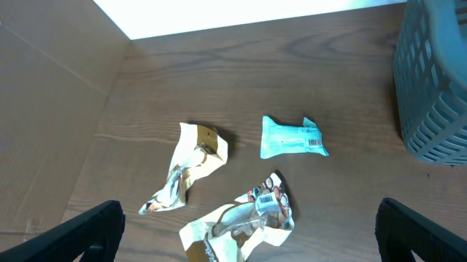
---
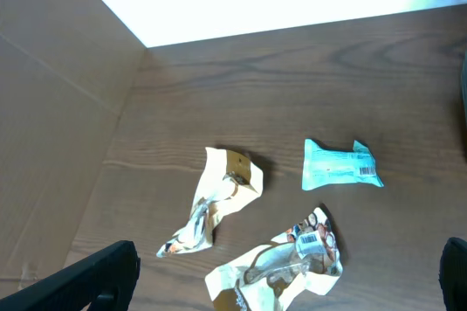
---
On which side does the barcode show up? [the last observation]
right

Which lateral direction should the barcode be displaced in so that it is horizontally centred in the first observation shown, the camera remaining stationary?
left

